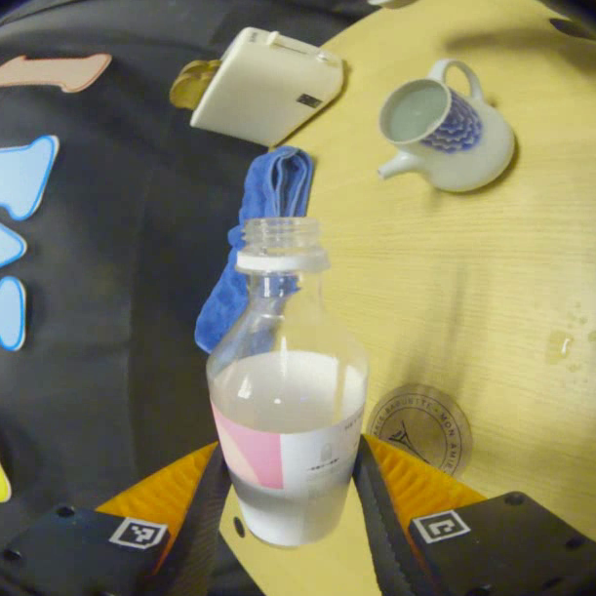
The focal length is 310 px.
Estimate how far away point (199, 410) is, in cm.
54.2
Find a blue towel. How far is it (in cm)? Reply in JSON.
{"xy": [278, 177], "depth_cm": 35.7}
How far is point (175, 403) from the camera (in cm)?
52.0
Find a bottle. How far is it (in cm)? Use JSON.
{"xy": [287, 364], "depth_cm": 9.3}
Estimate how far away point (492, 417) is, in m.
0.14
